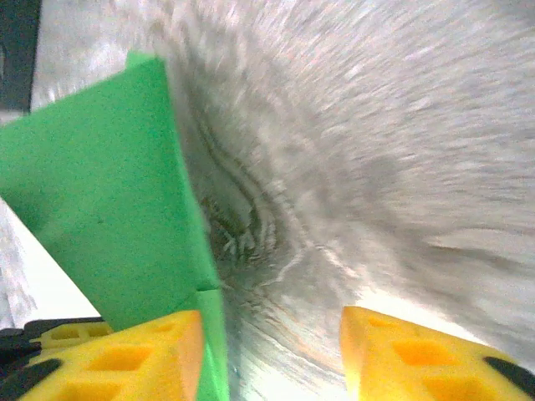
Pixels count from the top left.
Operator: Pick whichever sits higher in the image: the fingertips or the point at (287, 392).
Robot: the fingertips
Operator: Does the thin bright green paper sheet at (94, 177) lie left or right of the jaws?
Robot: left
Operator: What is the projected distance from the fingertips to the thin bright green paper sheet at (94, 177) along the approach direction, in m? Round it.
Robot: 0.04
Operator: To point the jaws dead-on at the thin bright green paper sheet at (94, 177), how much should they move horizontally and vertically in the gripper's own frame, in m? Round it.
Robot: 0.06 left, 0.03 up
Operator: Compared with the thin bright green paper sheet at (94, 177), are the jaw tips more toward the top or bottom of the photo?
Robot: bottom
